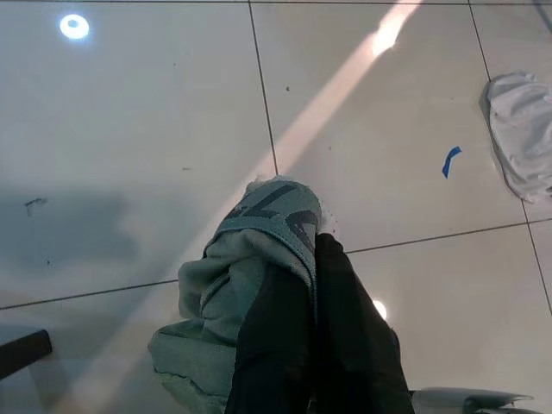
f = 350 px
the point at column 341, row 263 distance to camera - 8.1 centimeters.
the point at column 276, row 121 ↔ the bunched grey-green cloth located at column 250, row 285 distance - 66.5 centimeters.
camera range to the bunched grey-green cloth located at column 250, row 285 - 9.4 centimeters.
